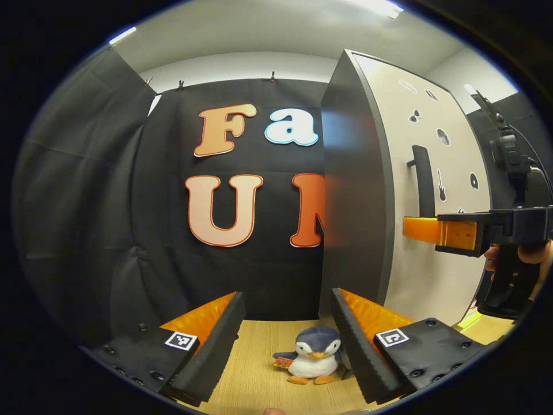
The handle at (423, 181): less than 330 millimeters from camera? Yes.
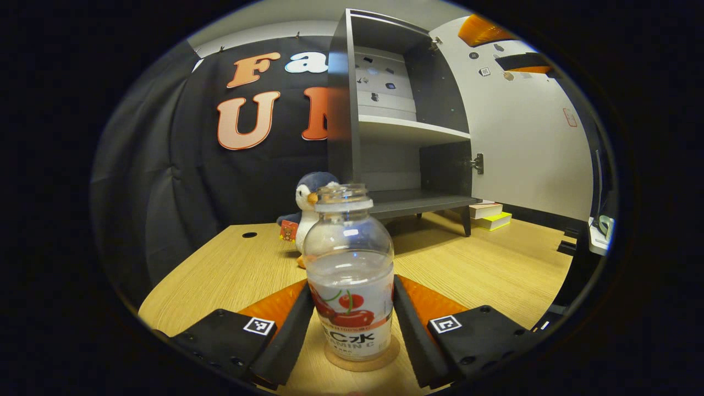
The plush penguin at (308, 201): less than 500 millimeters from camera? Yes.
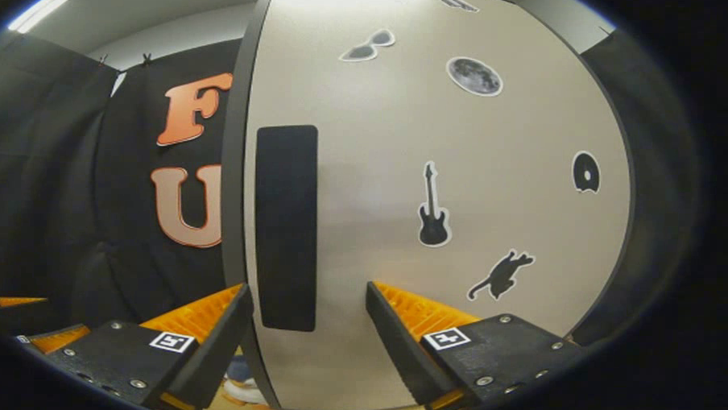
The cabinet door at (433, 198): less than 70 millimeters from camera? No.
